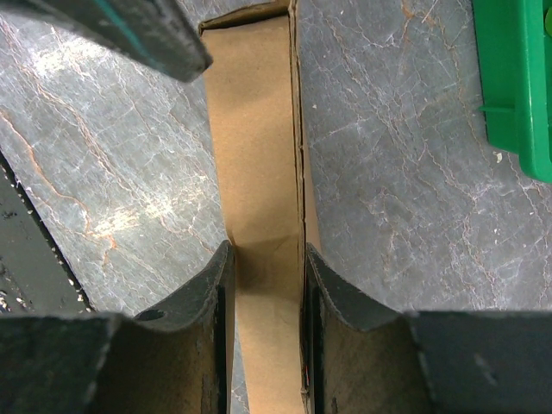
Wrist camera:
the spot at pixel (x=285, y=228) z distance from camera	12.3 centimeters
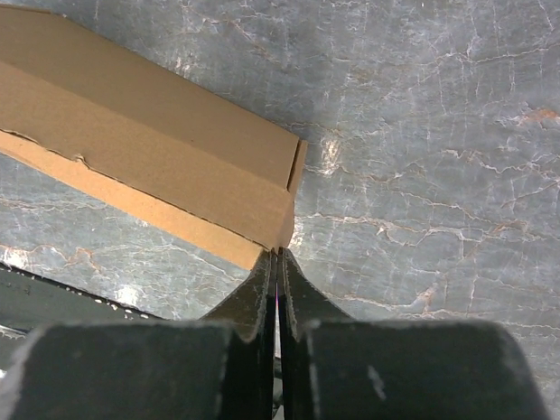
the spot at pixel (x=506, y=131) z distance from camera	25.9 centimeters
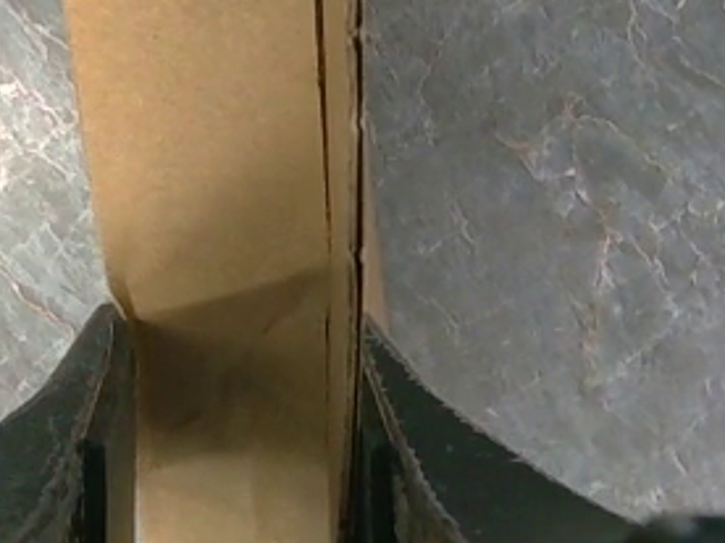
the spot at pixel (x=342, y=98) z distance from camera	11.5 centimeters
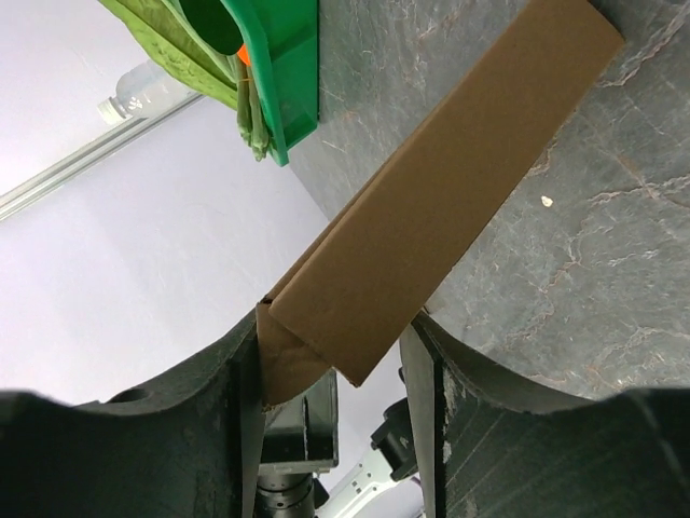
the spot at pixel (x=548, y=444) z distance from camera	4.8 centimeters
